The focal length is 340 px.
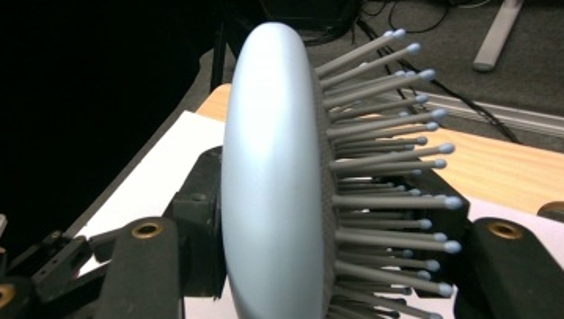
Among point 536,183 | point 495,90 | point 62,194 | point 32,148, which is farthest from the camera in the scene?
point 495,90

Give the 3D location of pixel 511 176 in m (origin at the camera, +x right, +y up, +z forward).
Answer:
(0.256, -0.019, 0.386)

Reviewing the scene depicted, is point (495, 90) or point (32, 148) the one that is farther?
point (495, 90)

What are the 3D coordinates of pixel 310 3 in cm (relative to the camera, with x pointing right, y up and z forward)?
(13.1, 72.0, 156.2)

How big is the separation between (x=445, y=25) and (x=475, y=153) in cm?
129.3

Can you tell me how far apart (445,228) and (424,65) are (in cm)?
147.1

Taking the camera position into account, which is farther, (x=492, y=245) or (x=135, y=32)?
(x=135, y=32)

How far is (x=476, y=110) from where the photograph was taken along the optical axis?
118.3 cm

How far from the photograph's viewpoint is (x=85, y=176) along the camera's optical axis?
47.22 inches

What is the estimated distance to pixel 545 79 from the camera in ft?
3.87

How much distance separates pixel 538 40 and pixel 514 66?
161mm

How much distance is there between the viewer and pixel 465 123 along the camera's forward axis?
119.2cm

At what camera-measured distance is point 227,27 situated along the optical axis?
4.858 ft

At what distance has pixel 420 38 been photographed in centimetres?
147.7

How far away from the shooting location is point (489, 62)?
1.25 metres

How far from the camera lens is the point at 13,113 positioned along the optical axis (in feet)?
3.12

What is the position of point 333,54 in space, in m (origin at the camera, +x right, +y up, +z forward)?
(0.242, 0.493, 1.591)

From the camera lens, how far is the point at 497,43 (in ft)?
4.23

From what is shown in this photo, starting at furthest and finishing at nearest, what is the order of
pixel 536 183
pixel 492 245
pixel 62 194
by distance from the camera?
pixel 62 194 > pixel 536 183 > pixel 492 245

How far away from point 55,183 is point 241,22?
0.96 metres

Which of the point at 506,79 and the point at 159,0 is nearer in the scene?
the point at 506,79

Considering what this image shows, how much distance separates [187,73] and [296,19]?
595 mm

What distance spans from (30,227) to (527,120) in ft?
5.33
